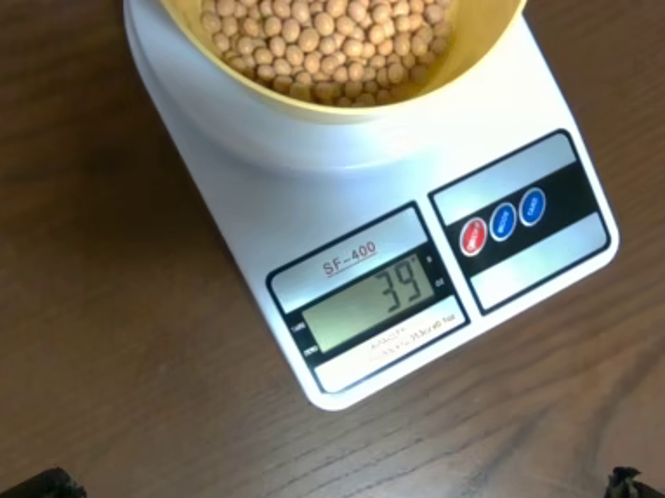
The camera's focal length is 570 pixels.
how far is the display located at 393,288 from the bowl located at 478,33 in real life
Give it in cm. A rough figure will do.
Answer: 10 centimeters
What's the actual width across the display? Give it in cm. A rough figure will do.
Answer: 2 centimeters
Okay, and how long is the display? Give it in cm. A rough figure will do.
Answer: 5 centimeters
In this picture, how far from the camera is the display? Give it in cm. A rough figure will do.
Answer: 23 centimeters
